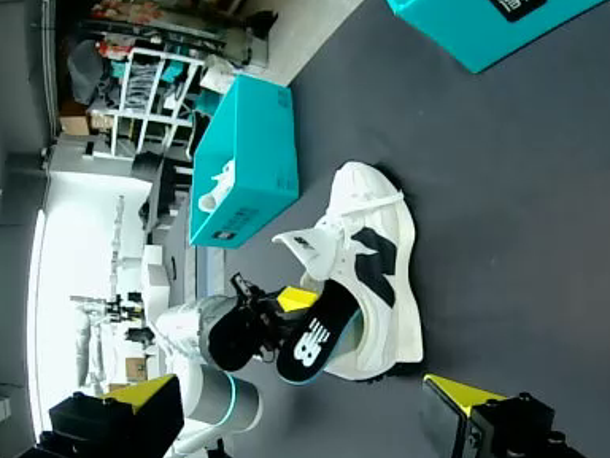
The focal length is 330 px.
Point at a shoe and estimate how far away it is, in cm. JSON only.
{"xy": [358, 250], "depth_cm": 38.2}
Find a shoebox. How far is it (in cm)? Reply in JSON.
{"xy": [251, 131], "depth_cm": 63.5}
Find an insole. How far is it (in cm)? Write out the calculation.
Pixel: (312, 344)
Opposite edges: (301, 323), (335, 347)
Size in the image = √((335 − 301)² + (347 − 323)²) = 42 px
Physical size ≈ 4.3 cm
Distance = focal length × physical size ÷ size in the image = 330 × 4.3 ÷ 42 = 33.8 cm
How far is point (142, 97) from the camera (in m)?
3.292
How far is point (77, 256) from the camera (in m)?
4.125
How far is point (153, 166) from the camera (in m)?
4.372
